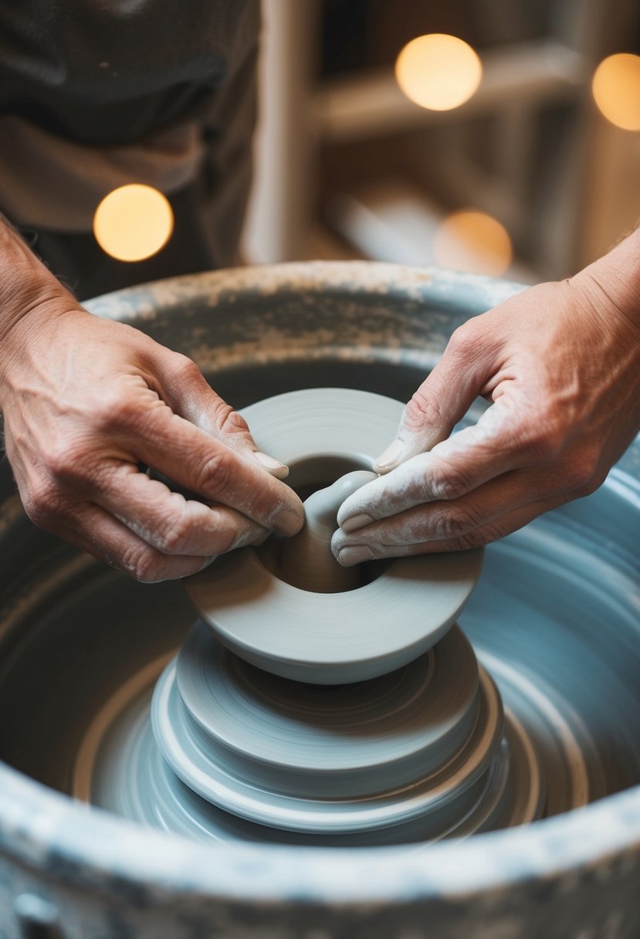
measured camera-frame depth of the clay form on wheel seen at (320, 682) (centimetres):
59.1
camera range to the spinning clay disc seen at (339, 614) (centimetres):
59.6
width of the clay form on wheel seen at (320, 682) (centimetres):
15.7
